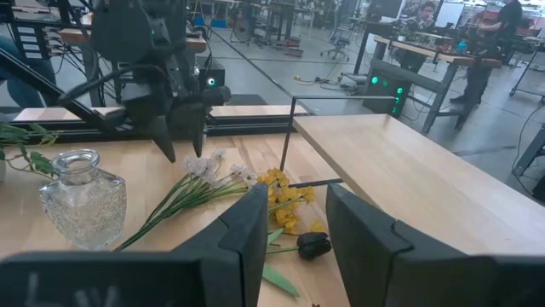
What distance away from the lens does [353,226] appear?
80mm

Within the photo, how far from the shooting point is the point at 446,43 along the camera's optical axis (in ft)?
9.753

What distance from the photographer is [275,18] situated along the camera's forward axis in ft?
16.051

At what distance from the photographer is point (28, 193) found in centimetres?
42.2

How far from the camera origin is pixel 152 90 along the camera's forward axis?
32.6cm

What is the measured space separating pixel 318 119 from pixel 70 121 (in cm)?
52.2

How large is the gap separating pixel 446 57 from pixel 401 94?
572 millimetres

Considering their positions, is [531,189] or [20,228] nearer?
[20,228]

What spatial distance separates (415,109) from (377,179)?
3.304 m

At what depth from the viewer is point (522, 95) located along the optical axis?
3.805m

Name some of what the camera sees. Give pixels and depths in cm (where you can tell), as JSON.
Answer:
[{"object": "glass vase", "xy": [82, 198]}, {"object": "white flowers", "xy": [206, 167], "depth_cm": 49.9}]

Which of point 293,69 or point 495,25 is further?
point 293,69

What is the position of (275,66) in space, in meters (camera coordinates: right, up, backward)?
(0.060, 1.358, -4.360)

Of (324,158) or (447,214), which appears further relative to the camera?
(324,158)

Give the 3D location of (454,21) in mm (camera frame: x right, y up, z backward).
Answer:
(2166, 1542, -3232)

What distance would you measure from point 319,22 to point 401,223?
5.427 metres

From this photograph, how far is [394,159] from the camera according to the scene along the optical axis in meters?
0.356

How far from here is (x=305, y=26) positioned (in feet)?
16.227
